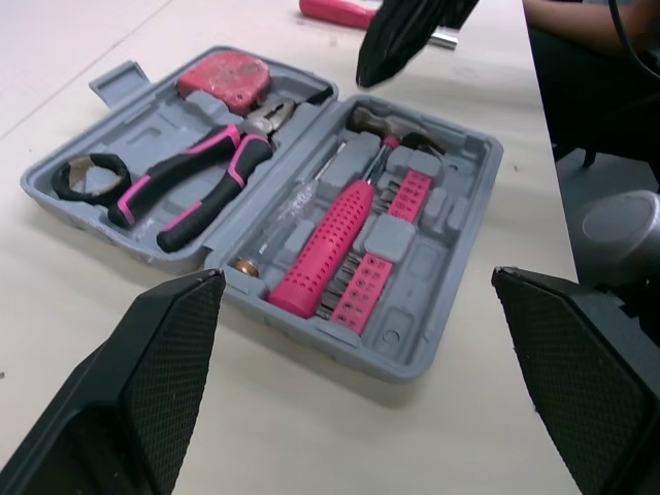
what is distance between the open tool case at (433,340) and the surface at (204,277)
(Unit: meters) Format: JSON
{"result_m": 0.126}
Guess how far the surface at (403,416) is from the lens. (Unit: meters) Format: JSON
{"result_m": 0.181}
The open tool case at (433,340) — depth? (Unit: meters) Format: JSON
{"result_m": 0.185}
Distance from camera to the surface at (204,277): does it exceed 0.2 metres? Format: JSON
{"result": false}
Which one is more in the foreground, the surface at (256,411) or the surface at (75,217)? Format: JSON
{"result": "surface at (256,411)"}
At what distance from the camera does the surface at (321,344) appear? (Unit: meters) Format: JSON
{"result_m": 0.185}
